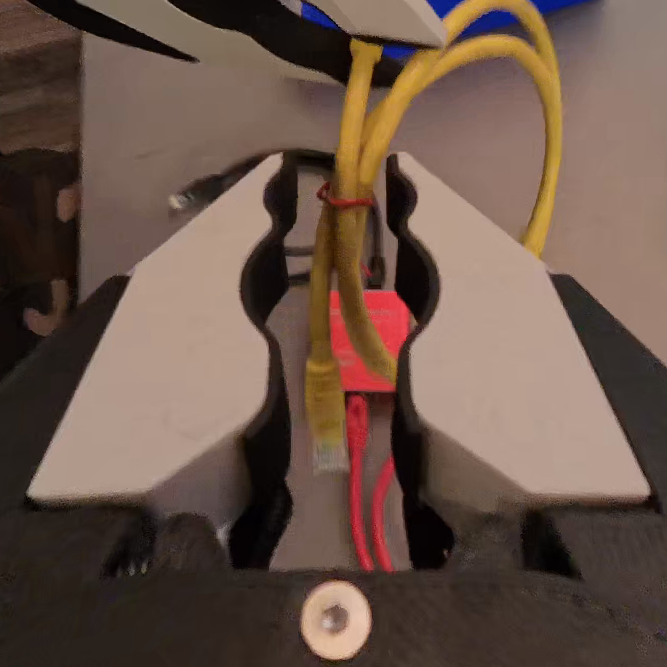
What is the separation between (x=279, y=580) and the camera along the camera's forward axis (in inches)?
2.27

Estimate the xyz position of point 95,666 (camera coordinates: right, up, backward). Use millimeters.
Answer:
(-19, -25, -53)

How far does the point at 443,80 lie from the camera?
459mm

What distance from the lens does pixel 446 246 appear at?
9.9 centimetres

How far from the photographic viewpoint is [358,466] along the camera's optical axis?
33.9cm

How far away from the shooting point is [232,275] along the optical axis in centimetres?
9.3

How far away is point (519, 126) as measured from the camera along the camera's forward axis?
0.430 meters

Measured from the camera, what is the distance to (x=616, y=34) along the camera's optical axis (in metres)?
0.455

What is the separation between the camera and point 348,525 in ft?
1.121

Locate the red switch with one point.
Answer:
(384,315)

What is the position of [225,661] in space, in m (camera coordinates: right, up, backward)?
(-0.009, -0.025, -0.054)
